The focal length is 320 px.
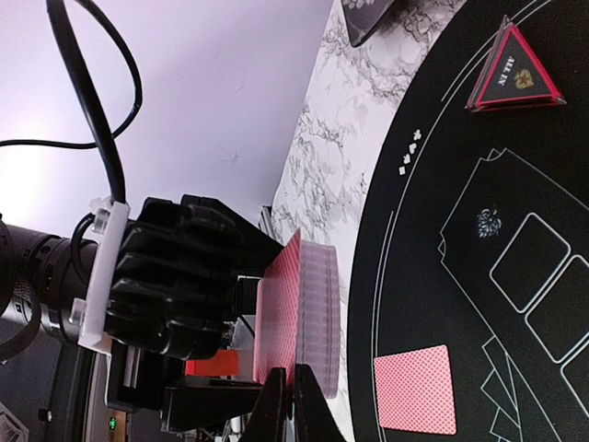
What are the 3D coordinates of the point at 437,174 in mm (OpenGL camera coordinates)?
(108, 31, -209)

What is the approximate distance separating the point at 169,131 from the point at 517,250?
22.15 inches

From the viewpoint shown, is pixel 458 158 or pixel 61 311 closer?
pixel 61 311

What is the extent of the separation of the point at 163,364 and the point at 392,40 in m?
0.326

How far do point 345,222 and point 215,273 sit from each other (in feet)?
0.949

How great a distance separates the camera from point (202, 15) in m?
0.435

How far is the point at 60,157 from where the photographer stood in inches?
20.57

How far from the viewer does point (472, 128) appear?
178mm

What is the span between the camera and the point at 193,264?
6.2 cm

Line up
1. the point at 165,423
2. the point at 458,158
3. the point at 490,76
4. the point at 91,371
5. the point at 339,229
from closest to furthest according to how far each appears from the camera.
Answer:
the point at 165,423, the point at 490,76, the point at 458,158, the point at 339,229, the point at 91,371

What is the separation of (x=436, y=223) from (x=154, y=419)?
3.316m

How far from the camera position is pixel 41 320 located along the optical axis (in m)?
0.118

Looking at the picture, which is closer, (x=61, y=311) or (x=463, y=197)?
(x=61, y=311)

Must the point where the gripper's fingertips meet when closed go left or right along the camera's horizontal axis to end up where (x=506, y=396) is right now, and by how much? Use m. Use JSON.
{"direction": "right", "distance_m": 0.121}

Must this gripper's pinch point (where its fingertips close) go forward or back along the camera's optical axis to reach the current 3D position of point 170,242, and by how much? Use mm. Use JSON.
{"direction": "back", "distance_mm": 32}

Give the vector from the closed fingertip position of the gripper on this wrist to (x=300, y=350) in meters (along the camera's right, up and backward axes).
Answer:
(0.004, 0.004, -0.015)

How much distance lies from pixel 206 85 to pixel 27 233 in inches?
17.63

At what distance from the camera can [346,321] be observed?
0.308m

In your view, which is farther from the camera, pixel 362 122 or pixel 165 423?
pixel 362 122

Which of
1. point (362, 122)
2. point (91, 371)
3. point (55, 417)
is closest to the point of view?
point (362, 122)

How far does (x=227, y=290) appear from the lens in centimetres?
6.4

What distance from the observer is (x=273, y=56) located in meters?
0.499

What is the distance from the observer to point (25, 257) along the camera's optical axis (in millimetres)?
120

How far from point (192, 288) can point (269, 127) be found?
552 mm

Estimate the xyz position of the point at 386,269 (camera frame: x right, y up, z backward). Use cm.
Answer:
(8.4, -4.3, -25.8)

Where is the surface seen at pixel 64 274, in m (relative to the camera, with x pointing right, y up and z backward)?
(-0.105, -0.027, -0.123)

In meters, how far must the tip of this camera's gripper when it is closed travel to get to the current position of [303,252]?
0.050
